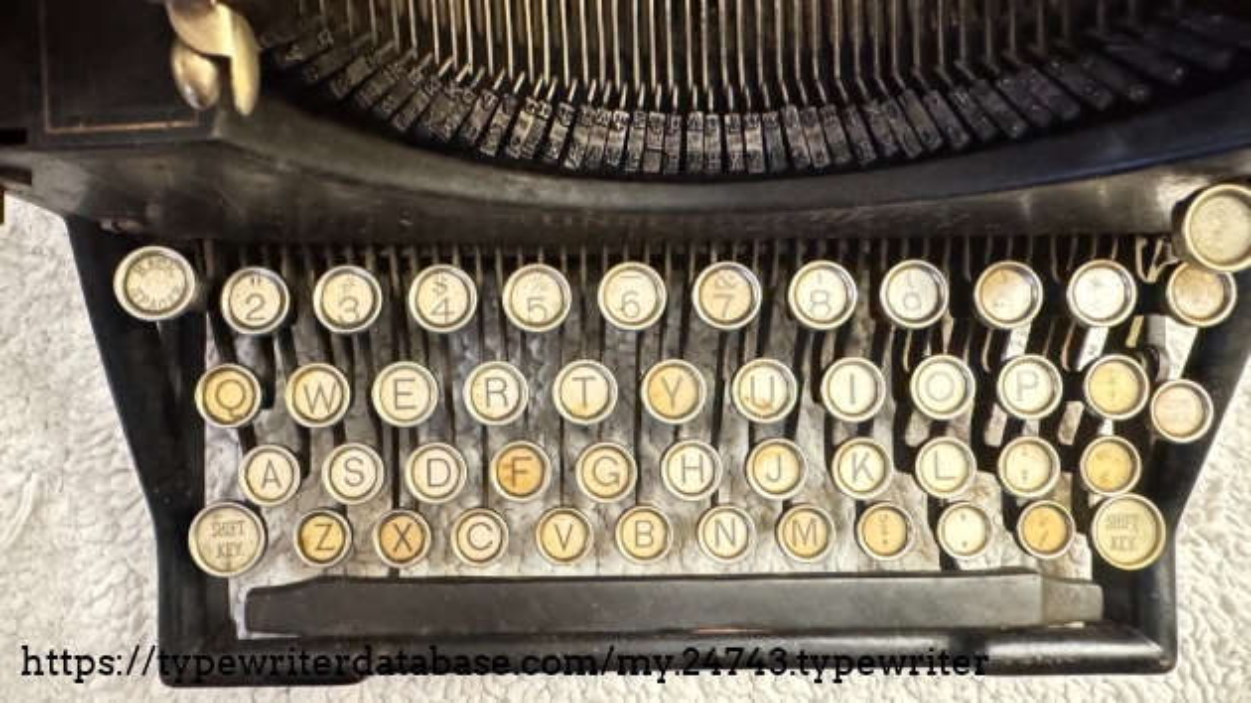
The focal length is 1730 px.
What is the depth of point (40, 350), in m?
0.433
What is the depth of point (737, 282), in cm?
36.4
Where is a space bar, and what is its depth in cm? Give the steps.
Location: (668, 606)
Endpoints: (245, 612), (1103, 600)
Apparent size = sqrt((1103 - 245)^2 + (612 - 600)^2) = 858 px
Physical size ≈ 18.8 cm
Depth = focal length * physical size / apparent size = 1730 * 18.8 / 858 = 37.9 cm
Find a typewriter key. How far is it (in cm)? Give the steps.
Location: (157, 284)
Endpoints: (114, 279), (203, 290)
Apparent size = sqrt((203 - 114)^2 + (290 - 279)^2) = 90 px
Physical size ≈ 1.9 cm
Depth = focal length * physical size / apparent size = 1730 * 1.9 / 90 = 36.5 cm
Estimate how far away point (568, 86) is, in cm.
34.4
